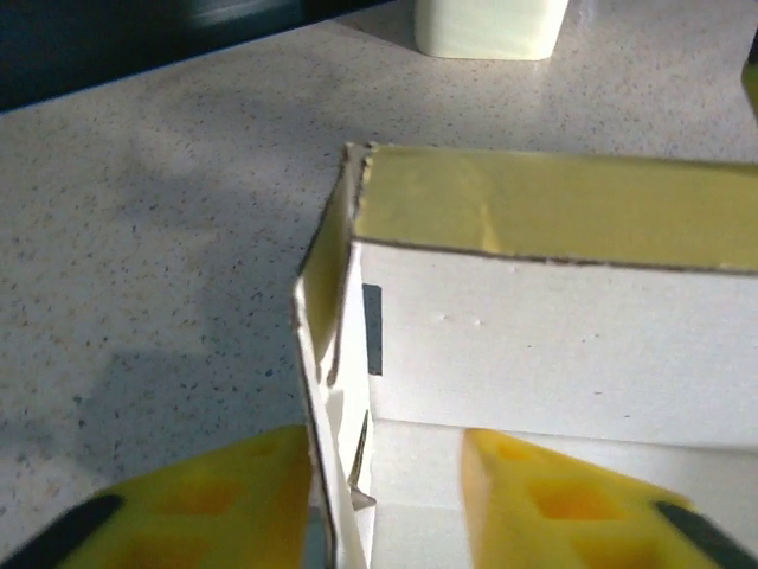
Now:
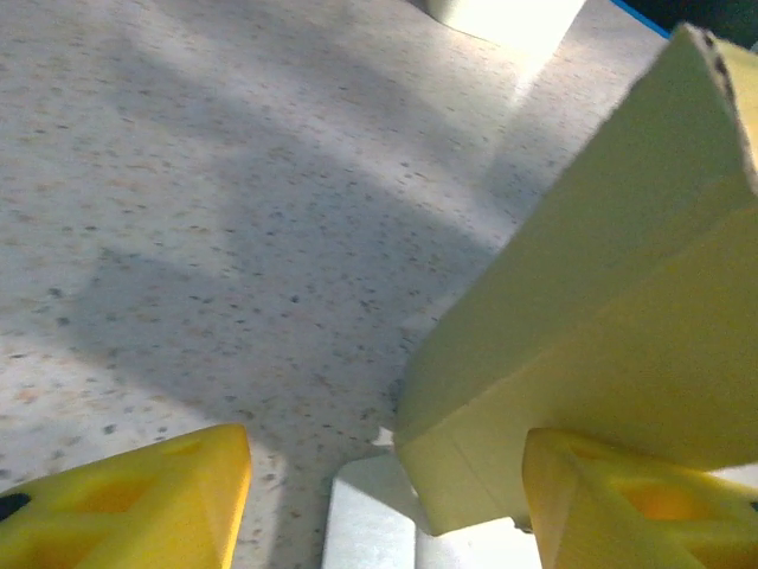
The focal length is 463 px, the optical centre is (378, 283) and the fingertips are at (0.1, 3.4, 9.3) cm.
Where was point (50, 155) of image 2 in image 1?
[79, 282]
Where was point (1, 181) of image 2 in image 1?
[44, 312]
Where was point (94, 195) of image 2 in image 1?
[109, 309]
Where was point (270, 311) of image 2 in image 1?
[246, 388]
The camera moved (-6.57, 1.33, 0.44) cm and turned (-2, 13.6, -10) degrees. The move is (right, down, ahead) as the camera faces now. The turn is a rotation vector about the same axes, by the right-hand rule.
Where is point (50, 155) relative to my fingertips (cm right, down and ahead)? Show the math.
Same point in image 1: (79, 282)
Lens distortion: small
Without the rotation = (79, 282) rotated by (2, -13.6, 10) degrees = (-102, 189)
Parallax in x = -102 - 50 = -152 px
Pixels from centre = -102 - 378 = -480 px
Depth = (focal length * move right - pixels from centre * move ahead) / parallax = (463 * (-6.57) - (-480) * 0.44) / (-152) = (-3041.91 - (-211.2)) / (-152) = -2830.71 / (-152) = 18.6 cm
Right of the camera ≈ -13.4 cm
Down from the camera ≈ -5.2 cm
From the fingertips = (right, down, depth) - fingertips = (-13.4, -5.2, 18.6) - (0.1, 3.4, 9.3) = (-13.5, -8.6, 9.3) cm
Between the fingers? no
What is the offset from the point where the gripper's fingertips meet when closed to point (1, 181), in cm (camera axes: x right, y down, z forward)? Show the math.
Same point in image 1: (44, 312)
Lens distortion: small
Without the rotation = (44, 312) rotated by (2, -13.6, 10) degrees = (-161, 217)
Parallax in x = -161 - 1 = -162 px
Pixels from centre = -161 - 378 = -539 px
Depth = (focal length * move right - pixels from centre * move ahead) / parallax = (463 * (-6.57) - (-539) * 0.44) / (-162) = (-3041.91 - (-237.16)) / (-162) = -2804.75 / (-162) = 17.3 cm
Right of the camera ≈ -14.3 cm
Down from the camera ≈ -3.9 cm
From the fingertips = (right, down, depth) - fingertips = (-14.3, -3.9, 17.3) - (0.1, 3.4, 9.3) = (-14.4, -7.3, 8.0) cm
Between the fingers? no
